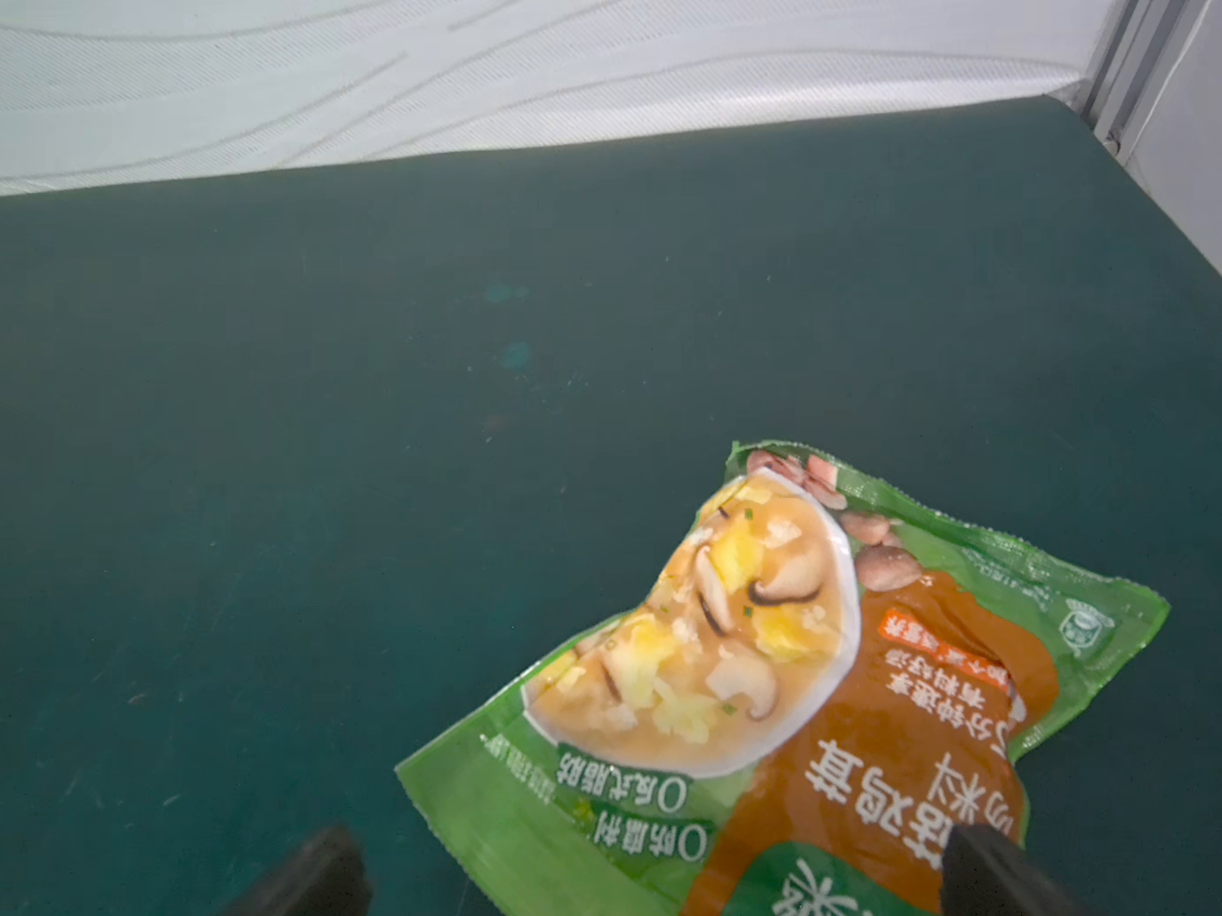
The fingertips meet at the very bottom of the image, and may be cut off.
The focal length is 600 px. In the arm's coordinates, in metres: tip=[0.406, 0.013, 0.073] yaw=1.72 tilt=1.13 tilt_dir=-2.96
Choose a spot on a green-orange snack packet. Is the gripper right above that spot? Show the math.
Green-orange snack packet: at (704, 798)
Spot straight below the gripper: (661, 897)
Gap right in the image ≈ 0.010 m
Gap up in the image ≈ 0.019 m
Image right, in the arm's axes = (cos(yaw), sin(yaw)) = (cos(1.72), sin(1.72)) = (-0.149, 0.989)
Image up, in the arm's axes = (-sin(yaw), cos(yaw)) = (-0.989, -0.149)
Move = gap right × image right + gap up × image up = 0.010 × (-0.149, 0.989) + 0.019 × (-0.989, -0.149) = (-0.020, 0.007) m
Goal = tip + move = (0.406, 0.013) + (-0.020, 0.007) = (0.386, 0.020) m
Distance to move = √((-0.020)² + 0.007²) = 0.021 m
Lined up (within 0.02 m)? 0.021 ≥ 0.02, so no
